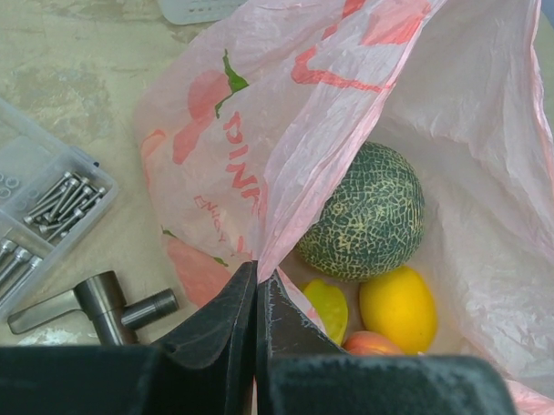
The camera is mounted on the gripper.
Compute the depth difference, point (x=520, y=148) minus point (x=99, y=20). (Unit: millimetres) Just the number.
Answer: -149
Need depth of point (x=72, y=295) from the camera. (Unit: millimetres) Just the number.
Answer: 293
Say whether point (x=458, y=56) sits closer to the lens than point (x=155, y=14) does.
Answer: Yes
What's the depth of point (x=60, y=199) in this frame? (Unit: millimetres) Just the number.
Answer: 309
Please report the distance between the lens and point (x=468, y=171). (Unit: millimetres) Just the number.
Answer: 271
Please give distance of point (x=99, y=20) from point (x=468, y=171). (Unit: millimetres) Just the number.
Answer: 365
